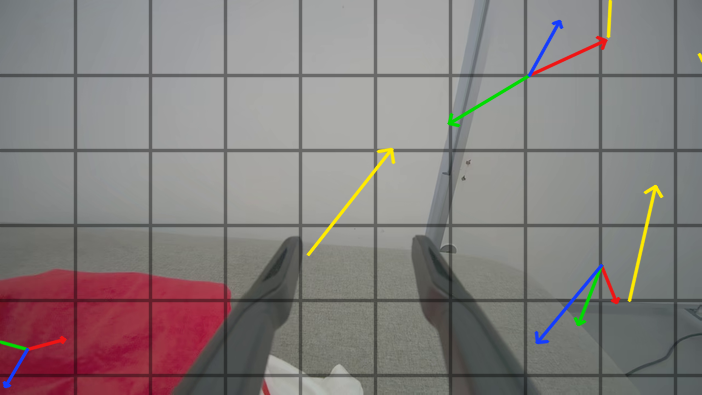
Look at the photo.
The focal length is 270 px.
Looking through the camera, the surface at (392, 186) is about 59.7 centimetres away.
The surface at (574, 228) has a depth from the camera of 69.3 centimetres.
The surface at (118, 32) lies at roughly 46.3 centimetres from the camera.
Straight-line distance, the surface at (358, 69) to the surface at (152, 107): 40.2 centimetres.
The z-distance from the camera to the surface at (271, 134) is 54.4 centimetres.
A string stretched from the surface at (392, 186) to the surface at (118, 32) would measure 59.0 centimetres.
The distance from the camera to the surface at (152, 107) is 51.4 centimetres.
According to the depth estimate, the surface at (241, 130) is 53.8 centimetres from the camera.
